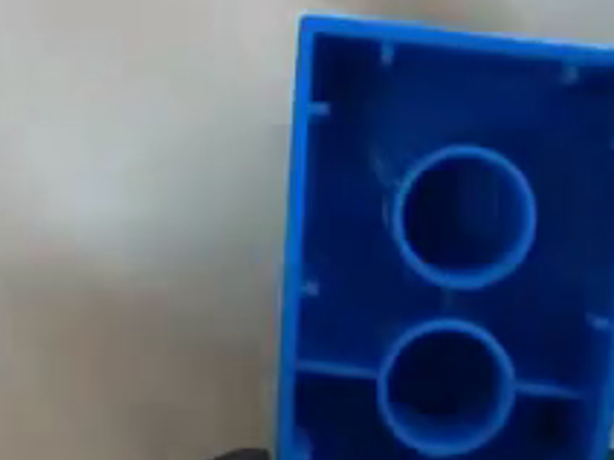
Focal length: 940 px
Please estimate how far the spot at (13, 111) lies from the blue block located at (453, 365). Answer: around 5.9 centimetres
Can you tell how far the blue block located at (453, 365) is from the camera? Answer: around 9.1 centimetres
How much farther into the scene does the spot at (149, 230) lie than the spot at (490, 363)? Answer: around 2.4 centimetres
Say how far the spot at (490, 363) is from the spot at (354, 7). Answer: around 4.4 centimetres
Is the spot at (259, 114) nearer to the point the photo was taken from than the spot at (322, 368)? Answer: no
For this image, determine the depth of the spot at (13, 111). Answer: around 11.1 centimetres
